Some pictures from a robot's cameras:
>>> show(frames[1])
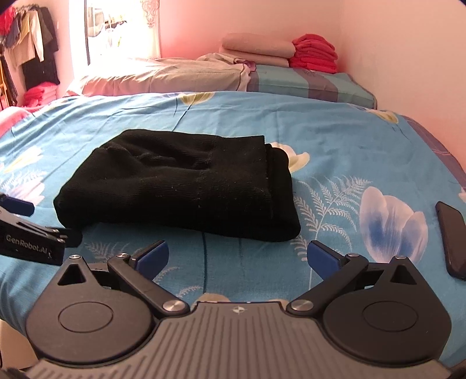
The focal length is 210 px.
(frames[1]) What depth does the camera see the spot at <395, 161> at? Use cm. 35
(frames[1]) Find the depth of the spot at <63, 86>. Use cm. 148
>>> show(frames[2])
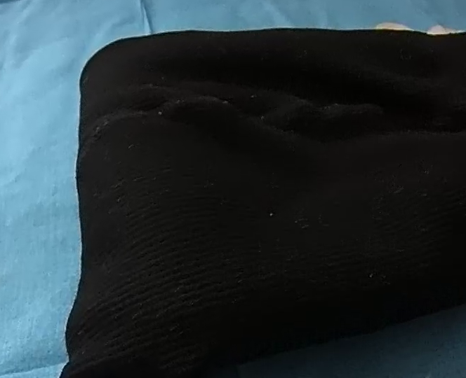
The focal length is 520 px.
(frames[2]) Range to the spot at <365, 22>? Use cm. 36
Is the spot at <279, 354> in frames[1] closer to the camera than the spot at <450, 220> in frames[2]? Yep.
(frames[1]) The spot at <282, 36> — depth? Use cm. 125
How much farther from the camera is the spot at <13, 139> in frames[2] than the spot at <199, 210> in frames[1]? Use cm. 10
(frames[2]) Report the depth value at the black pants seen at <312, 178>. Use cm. 18
